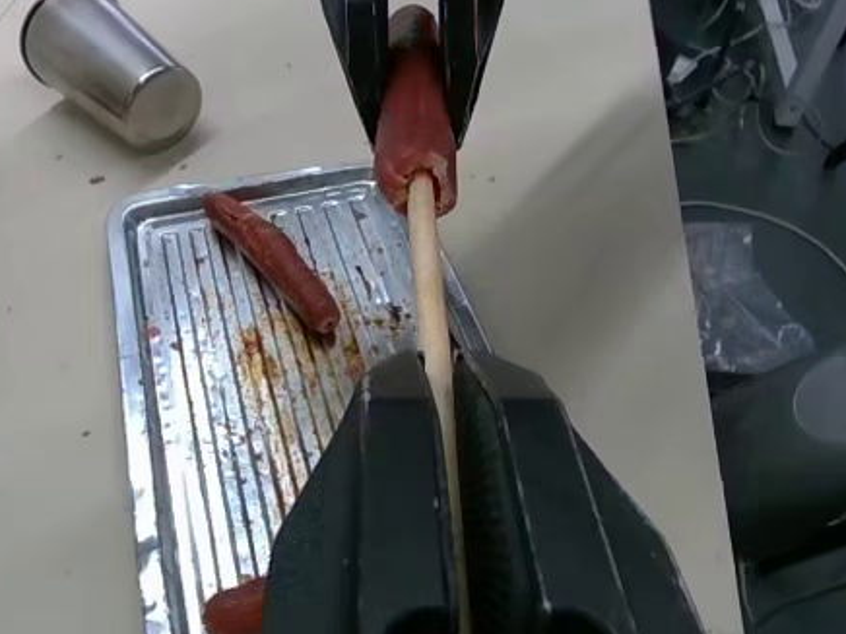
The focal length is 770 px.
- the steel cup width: 52 millimeters
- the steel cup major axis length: 98 millimeters
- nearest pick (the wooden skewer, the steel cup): the wooden skewer
